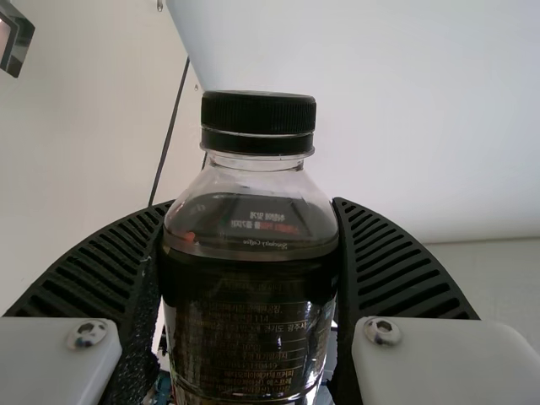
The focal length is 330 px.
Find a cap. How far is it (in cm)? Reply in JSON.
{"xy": [251, 122], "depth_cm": 9.8}
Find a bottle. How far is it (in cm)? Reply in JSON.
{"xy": [248, 267], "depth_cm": 9.0}
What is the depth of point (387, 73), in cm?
63.5
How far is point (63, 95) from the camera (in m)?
0.360
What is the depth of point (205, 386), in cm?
10.1
